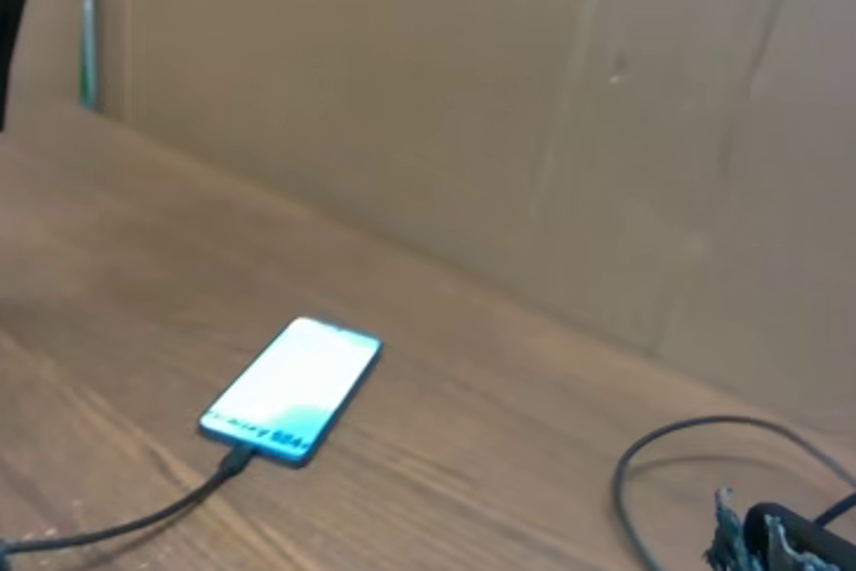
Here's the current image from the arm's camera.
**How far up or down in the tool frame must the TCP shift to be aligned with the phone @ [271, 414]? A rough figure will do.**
Down 9 in

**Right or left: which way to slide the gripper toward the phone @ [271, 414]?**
Left

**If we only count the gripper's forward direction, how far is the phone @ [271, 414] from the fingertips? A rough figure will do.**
13 in

